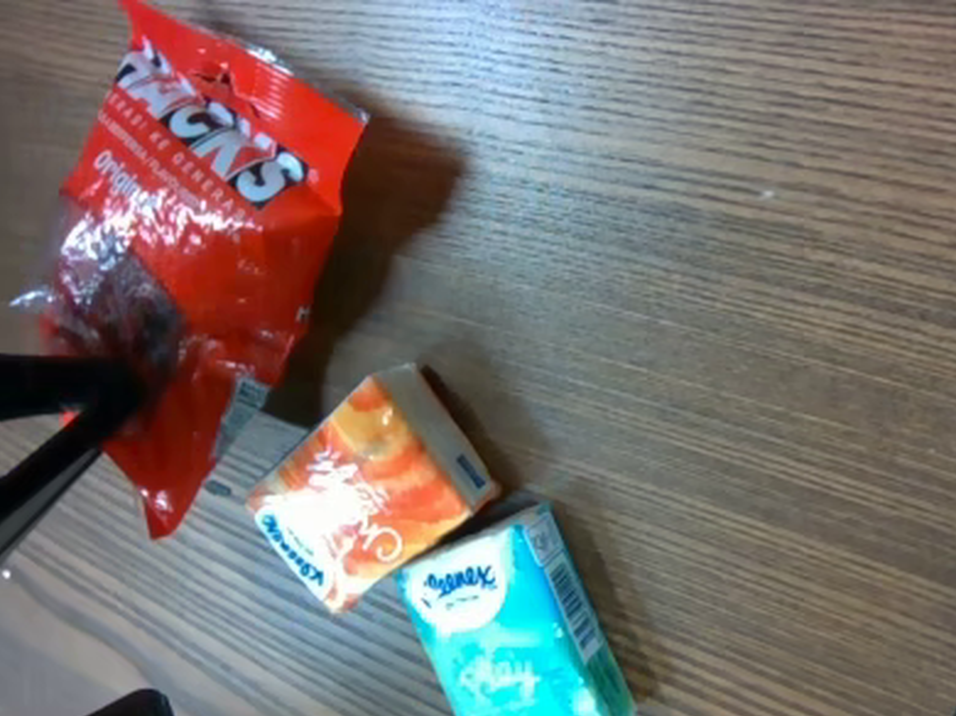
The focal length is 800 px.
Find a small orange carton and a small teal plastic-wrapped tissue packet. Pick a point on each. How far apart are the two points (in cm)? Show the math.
Small orange carton: pixel (381, 481), depth ≈ 24.1 cm
Small teal plastic-wrapped tissue packet: pixel (496, 589), depth ≈ 23.5 cm
Offset across the image ≈ 4.7 cm
Depth offset = 24.1 - 23.5 = 0.6 cm
Total distance = sqrt(offset across the image^2 + depth offset^2) = sqrt(4.7^2 + 0.6^2) = 4.7 cm
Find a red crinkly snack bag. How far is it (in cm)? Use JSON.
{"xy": [202, 187], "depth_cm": 23.3}
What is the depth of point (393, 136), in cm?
24.6
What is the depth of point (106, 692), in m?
0.38
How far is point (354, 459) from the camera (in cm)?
24.3
